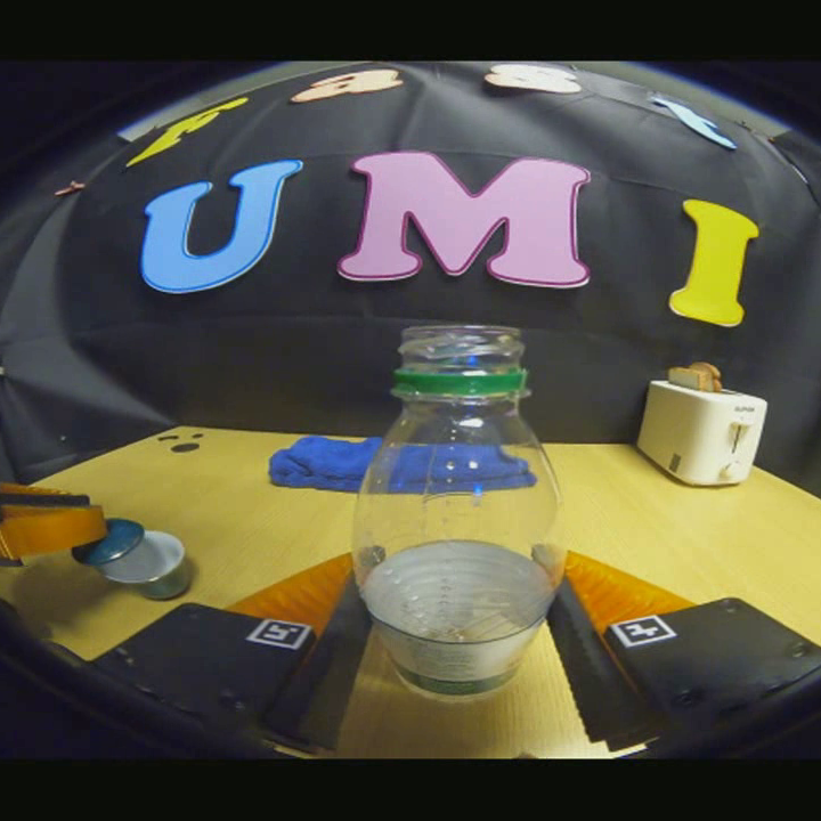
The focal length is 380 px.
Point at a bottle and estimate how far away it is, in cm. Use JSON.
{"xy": [457, 560], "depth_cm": 9.2}
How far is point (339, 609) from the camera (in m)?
0.10
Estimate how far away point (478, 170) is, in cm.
44.8
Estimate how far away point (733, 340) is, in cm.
54.3
